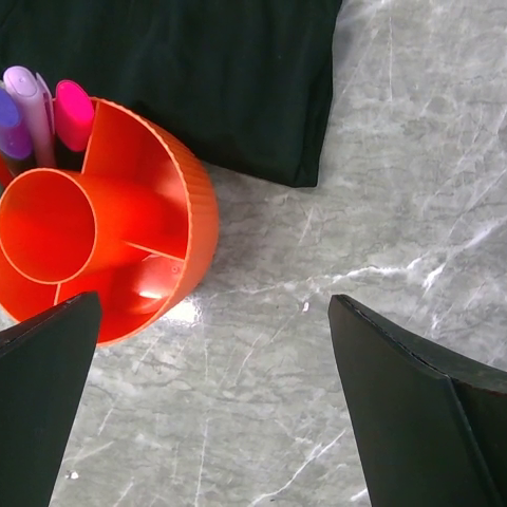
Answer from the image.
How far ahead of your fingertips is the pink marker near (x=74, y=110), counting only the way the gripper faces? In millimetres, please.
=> around 114mm
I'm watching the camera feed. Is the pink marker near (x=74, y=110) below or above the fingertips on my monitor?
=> above
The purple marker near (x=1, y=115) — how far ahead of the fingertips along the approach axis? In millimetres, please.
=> around 89mm
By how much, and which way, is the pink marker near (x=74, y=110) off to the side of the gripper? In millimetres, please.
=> left: 76mm
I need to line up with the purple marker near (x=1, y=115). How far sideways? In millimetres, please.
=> left: 100mm
